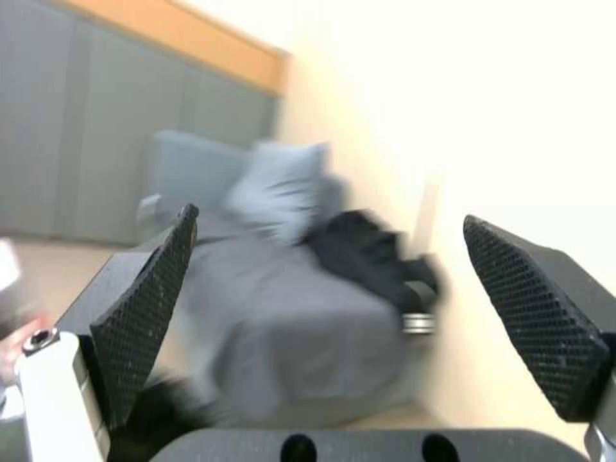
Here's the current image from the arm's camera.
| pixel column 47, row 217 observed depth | 1585 mm |
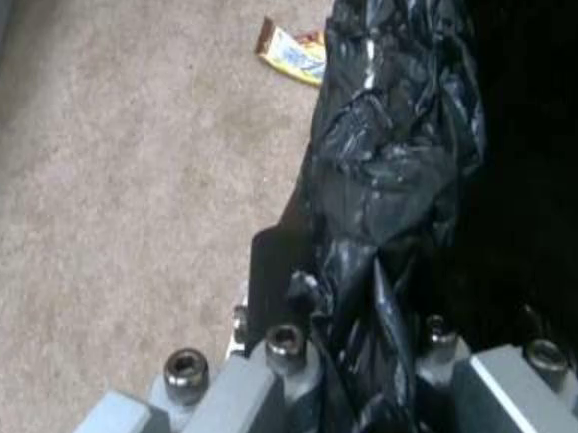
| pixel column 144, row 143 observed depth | 601 mm |
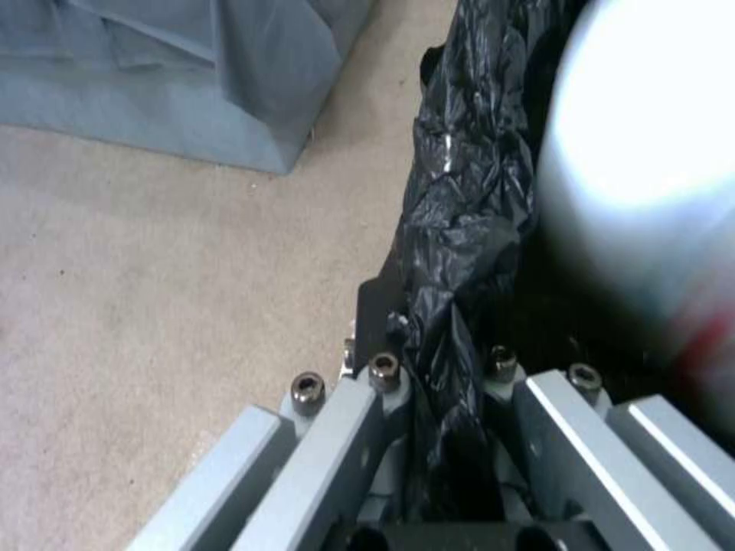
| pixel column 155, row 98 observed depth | 624 mm |
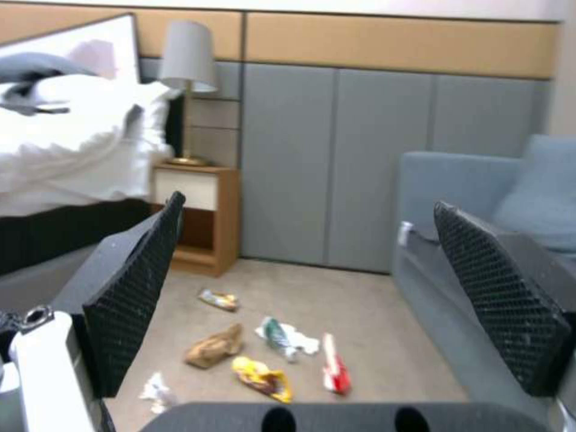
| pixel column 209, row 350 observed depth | 888 mm |
